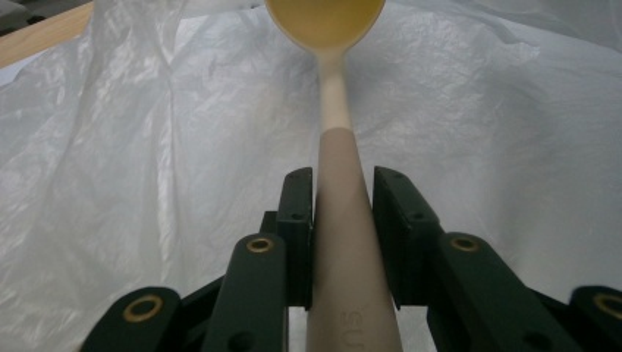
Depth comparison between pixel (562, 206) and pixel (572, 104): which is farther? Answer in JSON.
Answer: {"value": "pixel (572, 104)"}
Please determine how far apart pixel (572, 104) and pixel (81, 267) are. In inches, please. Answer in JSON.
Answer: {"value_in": 13.9}
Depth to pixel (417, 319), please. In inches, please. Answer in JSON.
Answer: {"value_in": 6.3}
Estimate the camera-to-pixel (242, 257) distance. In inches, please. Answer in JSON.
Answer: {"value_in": 2.6}
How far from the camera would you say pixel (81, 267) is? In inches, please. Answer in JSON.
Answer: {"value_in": 6.9}
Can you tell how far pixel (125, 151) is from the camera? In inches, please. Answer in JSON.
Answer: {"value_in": 8.7}
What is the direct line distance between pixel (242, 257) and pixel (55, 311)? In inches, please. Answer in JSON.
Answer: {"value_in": 6.3}
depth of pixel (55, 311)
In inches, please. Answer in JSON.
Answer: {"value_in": 6.4}
